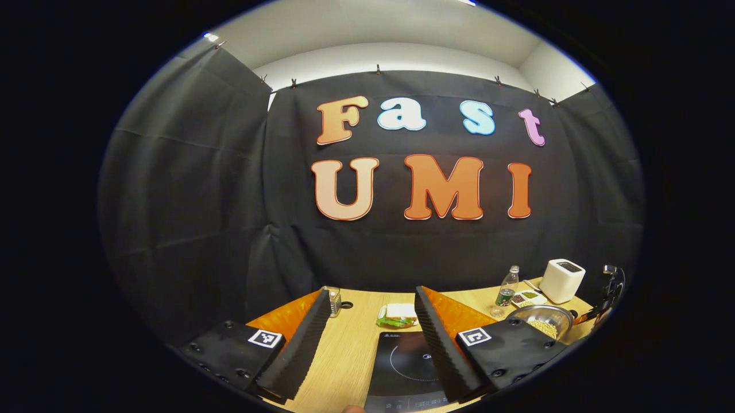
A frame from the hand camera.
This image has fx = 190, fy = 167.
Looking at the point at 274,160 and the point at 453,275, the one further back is the point at 274,160.
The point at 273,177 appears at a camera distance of 0.847 metres.
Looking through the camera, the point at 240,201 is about 0.669 metres away.
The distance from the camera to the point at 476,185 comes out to 0.687 metres.
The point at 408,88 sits 0.767 metres from the camera.
